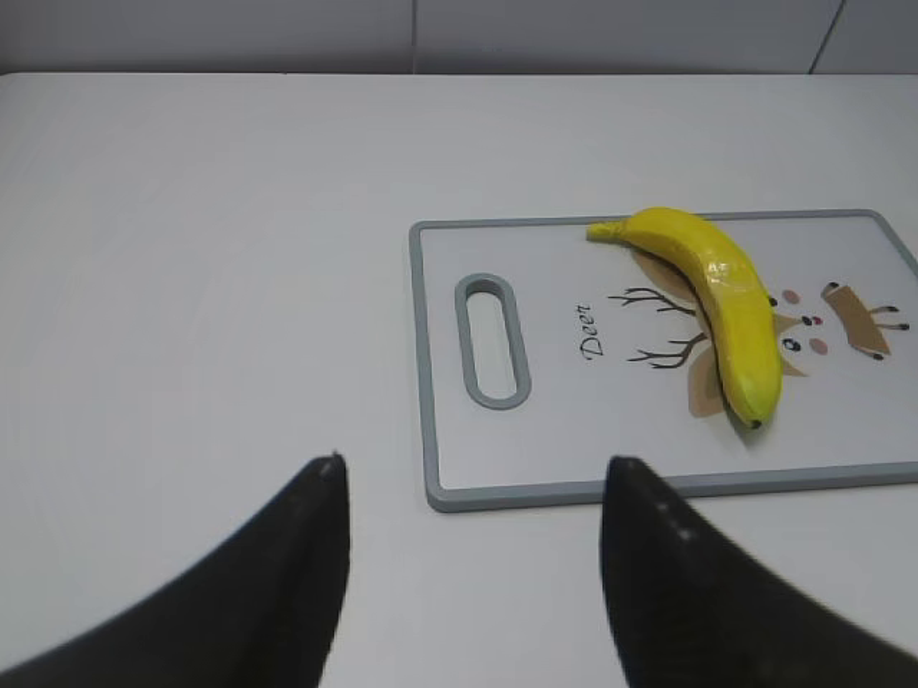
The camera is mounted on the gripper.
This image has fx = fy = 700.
Question: Would tapping the board at pixel (610, 366) from the right move it closer to the middle of the image?
Answer: yes

Question: If the picture stays fixed, which way must the frame move to put the banana in the centre, right or left?
Answer: right

Question: To open up the sideways distance to the banana, should the arm shift left or right as seen by the wrist camera?
Answer: left

